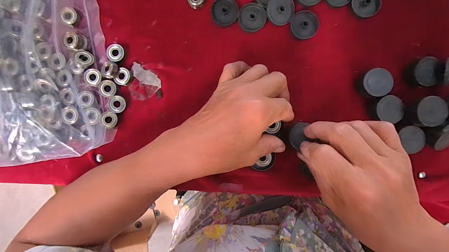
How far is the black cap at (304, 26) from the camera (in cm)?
22.9
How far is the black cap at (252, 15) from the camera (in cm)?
23.0
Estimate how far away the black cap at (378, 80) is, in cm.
22.5
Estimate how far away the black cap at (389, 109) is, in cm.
22.2
